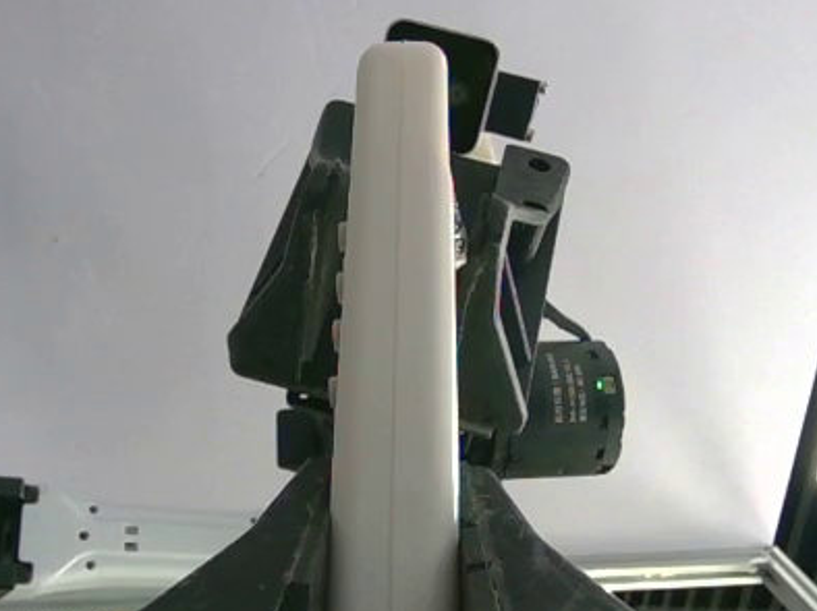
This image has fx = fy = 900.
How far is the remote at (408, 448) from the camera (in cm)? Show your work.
Actual size ≈ 1.6 cm
Opposite edges: (332, 448), (459, 448)
Size in the image = 459 − 332 = 127 px
Depth = focal length × actual size / size in the image = 900 × 1.6 / 127 = 11.3 cm
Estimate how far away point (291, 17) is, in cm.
74.1
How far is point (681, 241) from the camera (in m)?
0.889
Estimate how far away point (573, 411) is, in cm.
34.9
